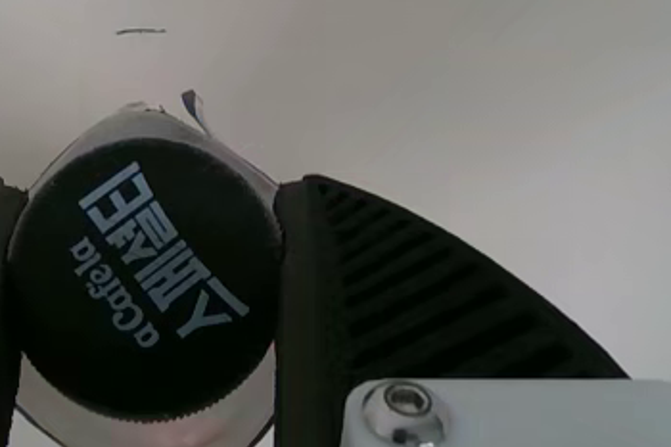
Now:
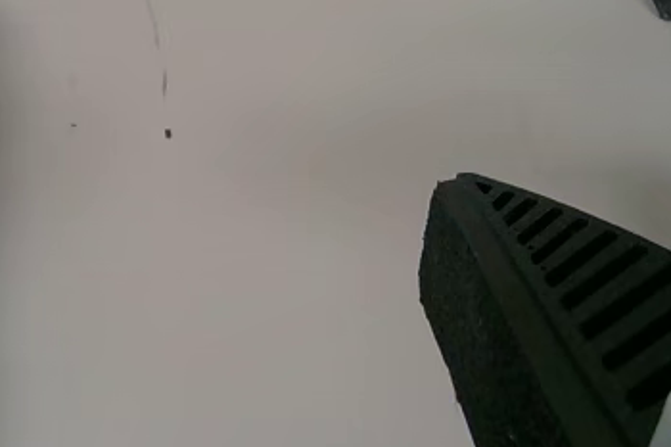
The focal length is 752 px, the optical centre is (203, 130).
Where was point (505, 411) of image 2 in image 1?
on the gripper
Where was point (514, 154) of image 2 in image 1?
out of view
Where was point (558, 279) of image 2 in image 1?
on the gripper
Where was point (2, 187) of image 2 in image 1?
out of view
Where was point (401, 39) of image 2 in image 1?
out of view
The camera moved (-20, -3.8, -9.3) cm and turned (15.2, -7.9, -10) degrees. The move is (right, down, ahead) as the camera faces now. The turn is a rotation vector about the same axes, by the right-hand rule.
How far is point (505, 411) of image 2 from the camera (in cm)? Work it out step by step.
In image 1: it moves with the camera, so can't triangulate
Depth by eye: about 8.5 cm
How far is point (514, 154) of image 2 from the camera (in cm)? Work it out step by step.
In image 1: out of view, so can't triangulate
Depth by eye: about 45.8 cm
